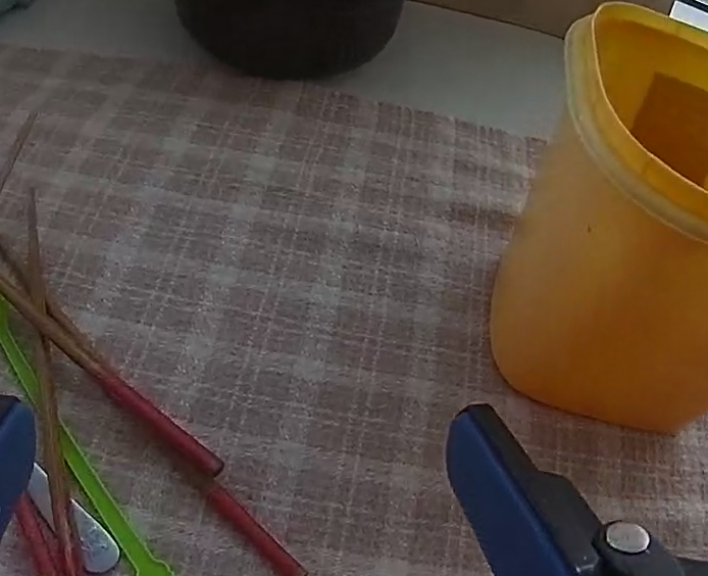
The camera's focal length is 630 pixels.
Compared to the yellow bin located at (679,228), how much farther from the lens is pixel (450,305)? Give it in centimeters. Leave out the unit.
=> 13.8
What's the range from the camera to pixel (593,63)? Give it in centimeters. Leave out the unit.
=> 18.2
Judging from the image, how far is the yellow bin located at (679,228) from pixel (592,250)? Give it in centimeters. Leave out the unit.
=> 3.8
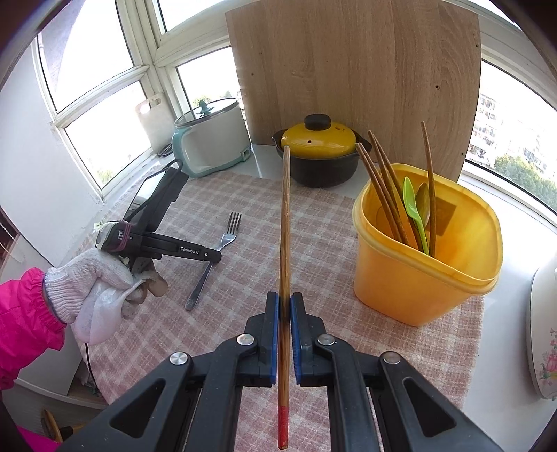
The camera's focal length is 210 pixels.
Compared to the yellow utensil bin located at (428,271), how much farther from the lens is the fork located at (228,236)? Give it in centimeters. Leave out the unit.
=> 23.4
What's the range from the camera to the wooden board located at (351,70)? Give it in centimeters. Leave out the unit.
=> 30.2
Judging from the image, how far is the yellow lid located at (318,153) from the yellow utensil bin located at (428,271)? Give it in centimeters. Leave out the unit.
=> 27.5
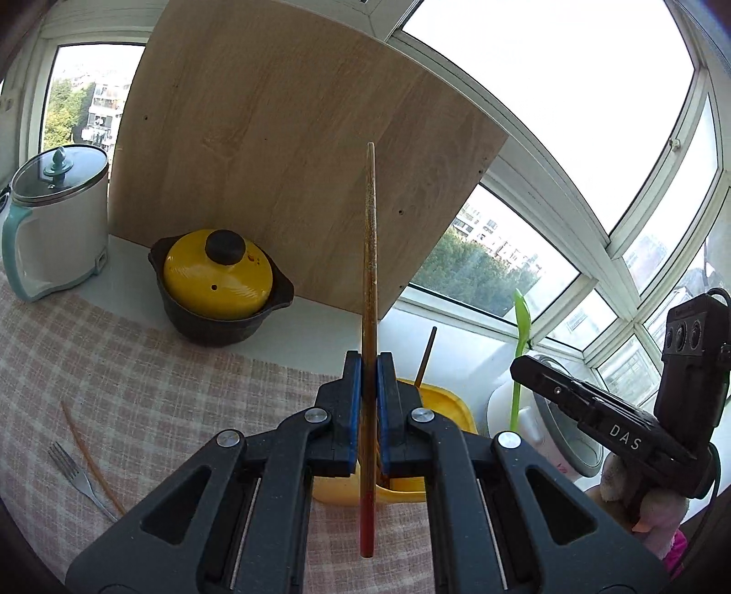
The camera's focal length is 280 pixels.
What's the range from the camera to the spoon located at (521,320)? Give it in centimeters. Leave out the unit.
=> 17.4
Judging from the image, how far is the long wooden chopstick located at (369,256) from the leaning wooden board located at (283,151)? Give it in centimeters. Leave out the unit.
=> 27.3
